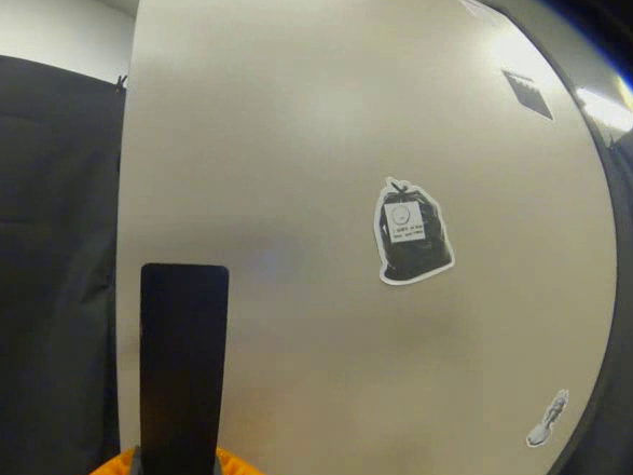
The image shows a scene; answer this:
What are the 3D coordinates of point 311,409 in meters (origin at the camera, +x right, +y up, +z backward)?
(0.003, -0.089, -0.145)

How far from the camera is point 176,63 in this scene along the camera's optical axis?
178 millimetres

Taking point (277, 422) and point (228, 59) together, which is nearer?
point (277, 422)

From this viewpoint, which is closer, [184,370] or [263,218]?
[184,370]

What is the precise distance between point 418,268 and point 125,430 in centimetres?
17.7

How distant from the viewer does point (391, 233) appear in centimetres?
15.7

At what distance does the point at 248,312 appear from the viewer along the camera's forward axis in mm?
155

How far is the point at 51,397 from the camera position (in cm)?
40.0

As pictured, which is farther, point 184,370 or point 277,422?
point 277,422

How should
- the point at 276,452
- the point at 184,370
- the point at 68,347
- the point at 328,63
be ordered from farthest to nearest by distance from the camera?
the point at 68,347
the point at 328,63
the point at 276,452
the point at 184,370

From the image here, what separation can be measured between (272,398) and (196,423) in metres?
0.051

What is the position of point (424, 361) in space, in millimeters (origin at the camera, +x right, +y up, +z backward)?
(55, -59, -148)

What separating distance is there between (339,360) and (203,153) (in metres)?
0.130

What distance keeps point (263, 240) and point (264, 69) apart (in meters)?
0.107

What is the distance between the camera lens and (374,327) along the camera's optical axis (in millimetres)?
152

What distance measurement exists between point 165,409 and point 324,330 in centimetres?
8.0

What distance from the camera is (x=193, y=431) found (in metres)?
0.101

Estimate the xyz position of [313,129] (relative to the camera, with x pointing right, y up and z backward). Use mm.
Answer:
(3, 59, -163)

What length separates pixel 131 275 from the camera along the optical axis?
153 mm

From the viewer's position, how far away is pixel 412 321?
5.94 inches

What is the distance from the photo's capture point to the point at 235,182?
162 mm

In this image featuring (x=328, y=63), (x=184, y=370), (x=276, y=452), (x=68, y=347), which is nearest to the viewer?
(x=184, y=370)

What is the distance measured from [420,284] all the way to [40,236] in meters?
0.613
